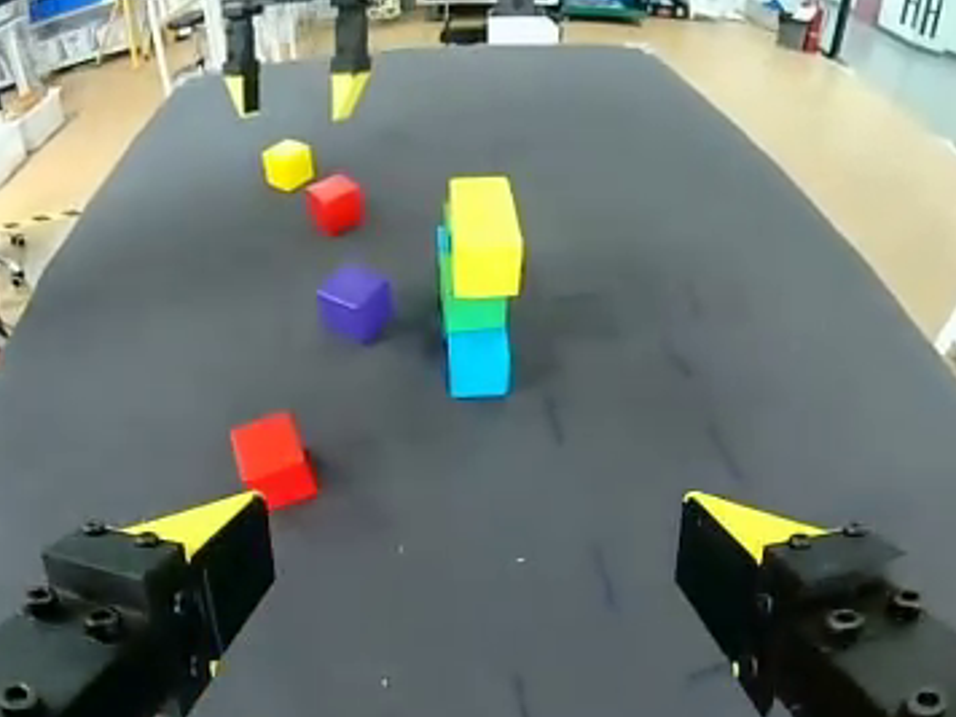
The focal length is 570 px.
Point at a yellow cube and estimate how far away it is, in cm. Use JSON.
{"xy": [487, 240], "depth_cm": 25.0}
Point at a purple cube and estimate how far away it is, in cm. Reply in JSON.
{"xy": [355, 302], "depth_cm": 30.6}
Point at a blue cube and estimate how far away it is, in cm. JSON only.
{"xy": [482, 369], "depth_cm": 28.9}
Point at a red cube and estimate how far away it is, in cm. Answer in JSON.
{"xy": [272, 457], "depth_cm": 23.0}
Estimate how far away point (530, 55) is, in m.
0.717
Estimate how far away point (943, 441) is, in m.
0.266
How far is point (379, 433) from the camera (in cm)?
27.8
